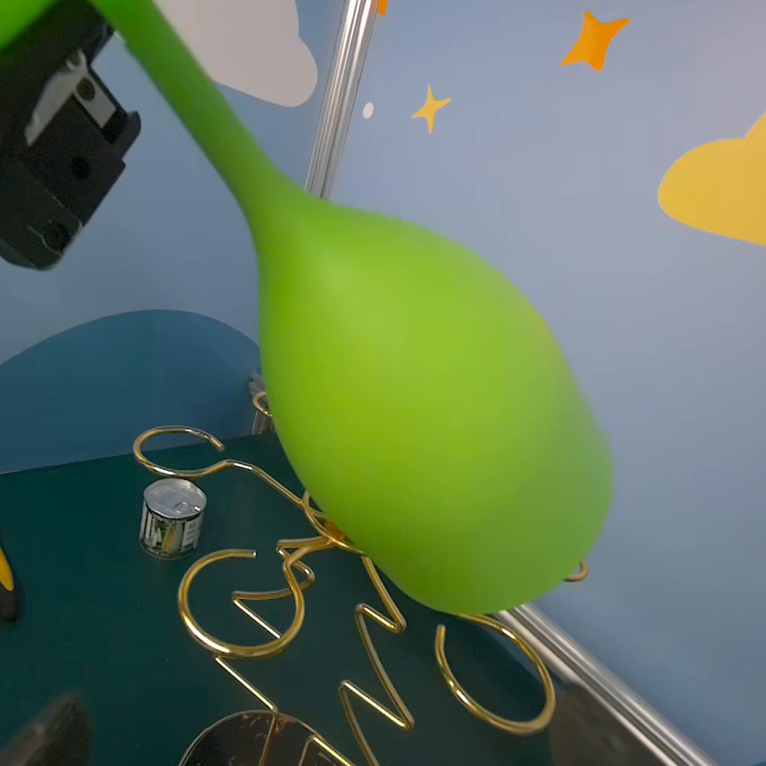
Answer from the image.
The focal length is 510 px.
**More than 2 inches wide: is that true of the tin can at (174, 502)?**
yes

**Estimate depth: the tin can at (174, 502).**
about 63.4 centimeters

